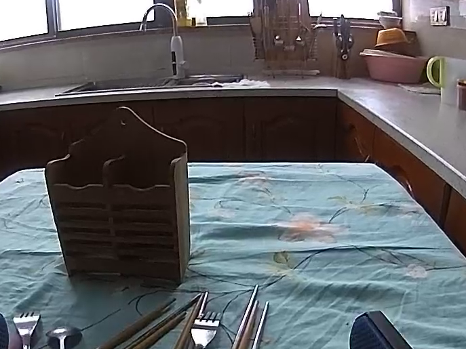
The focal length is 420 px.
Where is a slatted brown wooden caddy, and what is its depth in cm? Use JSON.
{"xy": [119, 202], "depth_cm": 43.5}
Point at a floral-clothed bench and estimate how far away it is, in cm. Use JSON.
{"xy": [338, 241], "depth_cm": 50.8}
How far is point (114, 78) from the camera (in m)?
2.143
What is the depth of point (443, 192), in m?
0.638
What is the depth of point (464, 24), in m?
1.269
